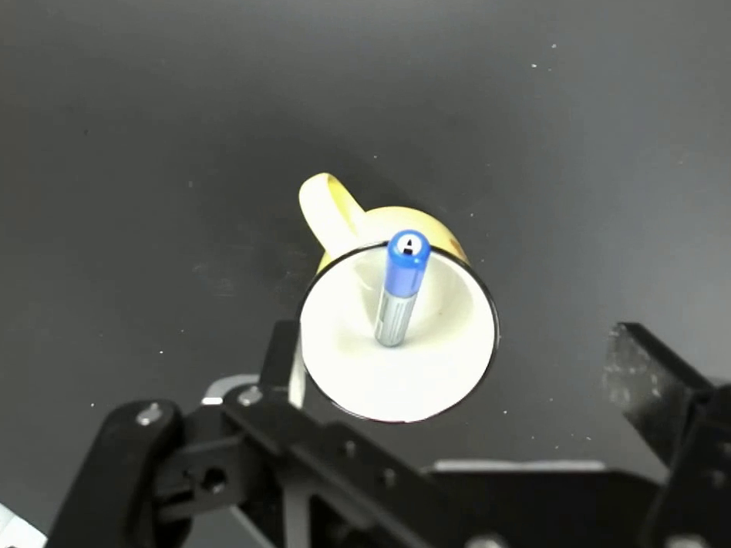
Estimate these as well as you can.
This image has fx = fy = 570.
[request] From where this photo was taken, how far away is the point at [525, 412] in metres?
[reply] 0.381
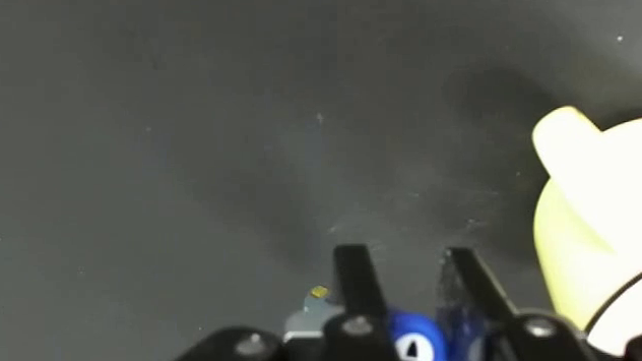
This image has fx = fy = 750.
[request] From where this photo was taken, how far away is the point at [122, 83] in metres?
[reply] 0.284
